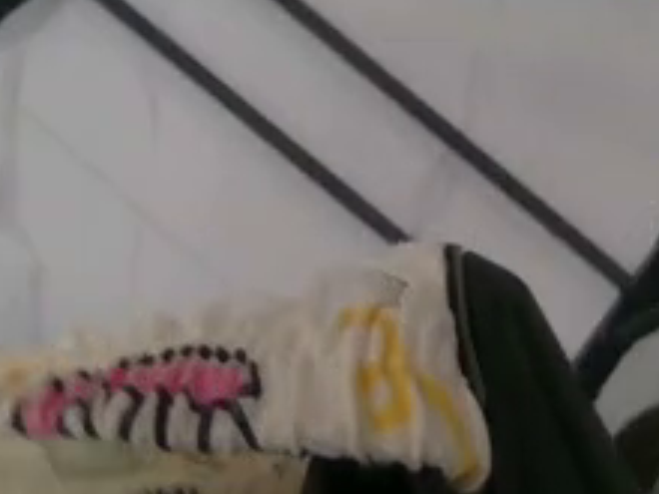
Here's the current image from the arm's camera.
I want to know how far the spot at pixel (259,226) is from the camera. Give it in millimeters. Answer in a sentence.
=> Relative to the camera, the spot at pixel (259,226) sits at a depth of 996 mm.
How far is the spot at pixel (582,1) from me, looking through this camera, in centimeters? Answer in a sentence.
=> The camera is separated from the spot at pixel (582,1) by 121.7 cm.
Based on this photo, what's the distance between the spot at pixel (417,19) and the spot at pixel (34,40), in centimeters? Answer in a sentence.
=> As the crow flies, the spot at pixel (417,19) to the spot at pixel (34,40) is 42.9 cm.
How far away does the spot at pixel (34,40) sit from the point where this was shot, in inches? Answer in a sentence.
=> From where the picture was taken, the spot at pixel (34,40) is about 39.7 in away.
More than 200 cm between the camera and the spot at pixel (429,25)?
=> No.
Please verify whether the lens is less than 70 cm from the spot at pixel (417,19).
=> No.
